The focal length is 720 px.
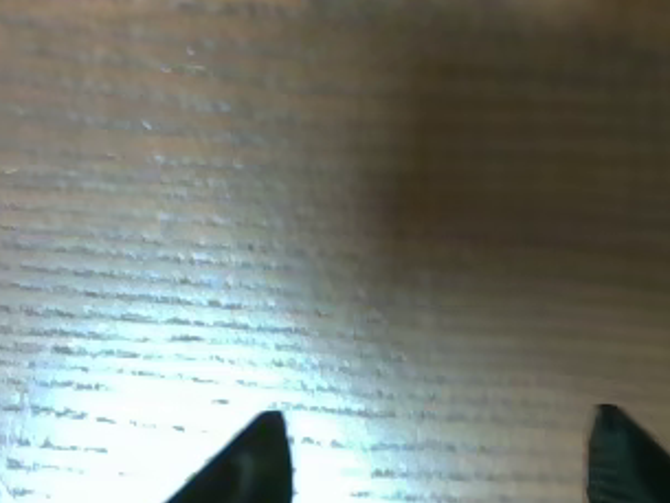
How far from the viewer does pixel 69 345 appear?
14.4cm

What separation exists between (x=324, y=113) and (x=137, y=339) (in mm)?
56

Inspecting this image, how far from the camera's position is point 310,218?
0.451 ft

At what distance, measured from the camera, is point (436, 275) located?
0.137 metres

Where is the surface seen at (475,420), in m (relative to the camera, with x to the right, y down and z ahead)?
(0.028, 0.033, 0.140)

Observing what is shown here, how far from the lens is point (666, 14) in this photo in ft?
0.417

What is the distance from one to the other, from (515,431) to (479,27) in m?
0.079

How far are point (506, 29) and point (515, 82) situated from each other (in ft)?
0.033

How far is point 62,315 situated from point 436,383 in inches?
2.83

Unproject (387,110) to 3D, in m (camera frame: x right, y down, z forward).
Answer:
(0.010, -0.027, 0.134)

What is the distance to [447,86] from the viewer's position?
0.434 ft

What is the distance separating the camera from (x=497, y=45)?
0.428ft

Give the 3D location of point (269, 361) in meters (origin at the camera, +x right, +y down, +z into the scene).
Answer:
(-0.012, 0.021, 0.141)

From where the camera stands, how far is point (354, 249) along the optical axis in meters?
0.138

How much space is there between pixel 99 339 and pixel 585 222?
3.75 inches

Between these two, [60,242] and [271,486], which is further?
[60,242]

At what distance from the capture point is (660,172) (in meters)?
0.131

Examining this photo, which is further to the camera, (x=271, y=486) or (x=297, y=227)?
(x=297, y=227)

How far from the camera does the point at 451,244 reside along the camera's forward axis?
13.6cm

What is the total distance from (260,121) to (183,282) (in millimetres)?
34
